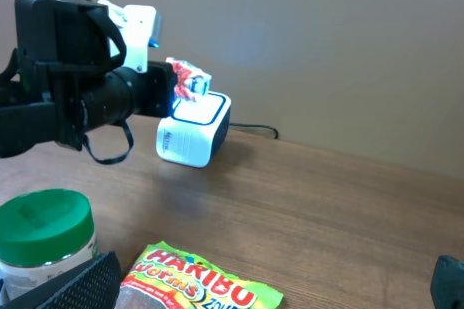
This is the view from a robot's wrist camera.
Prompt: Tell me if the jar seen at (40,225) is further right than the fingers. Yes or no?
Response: No.

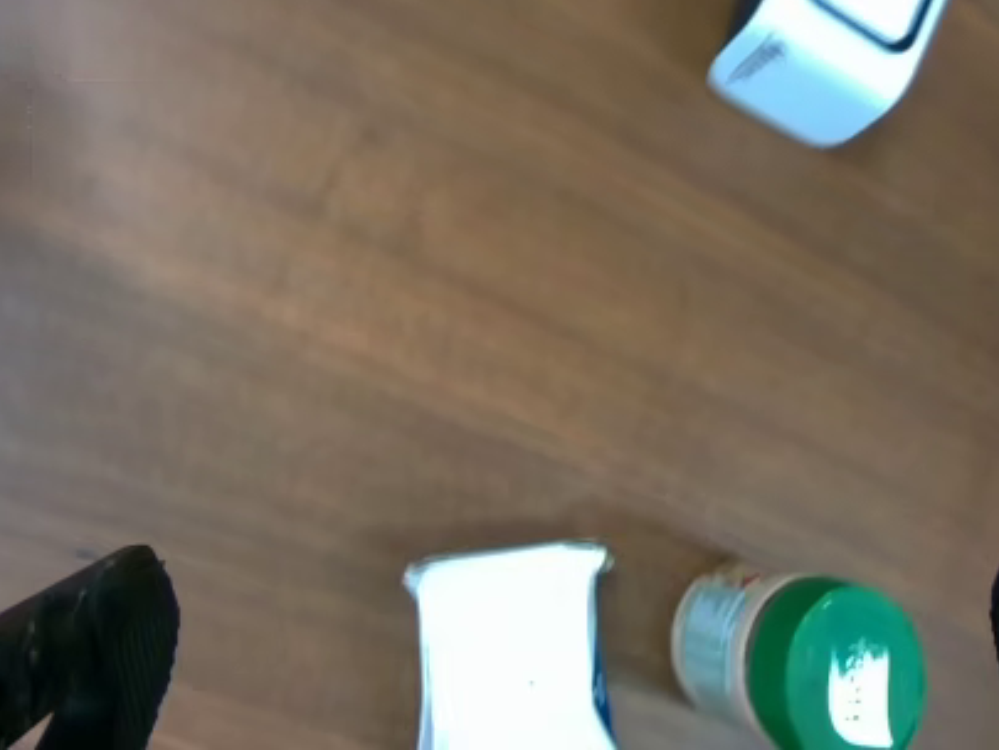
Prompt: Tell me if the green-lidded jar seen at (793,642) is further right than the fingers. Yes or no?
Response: Yes.

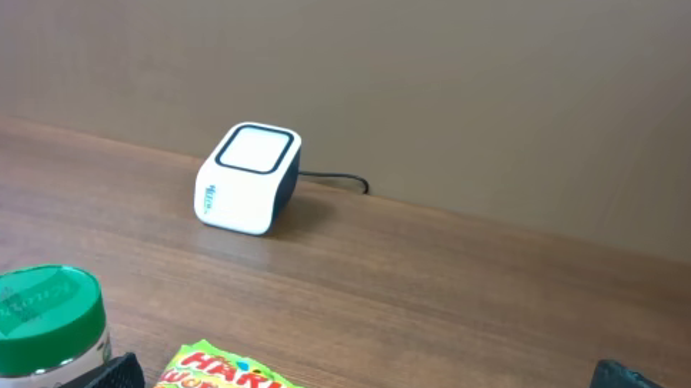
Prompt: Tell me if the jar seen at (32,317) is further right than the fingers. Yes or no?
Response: No.

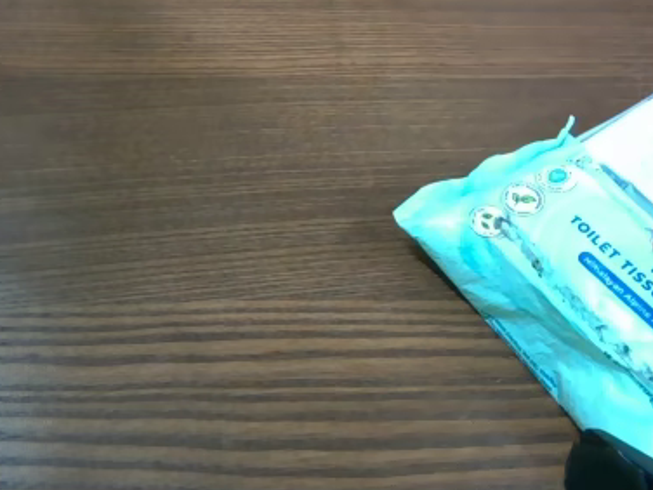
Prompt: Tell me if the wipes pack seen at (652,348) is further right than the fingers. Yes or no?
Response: Yes.

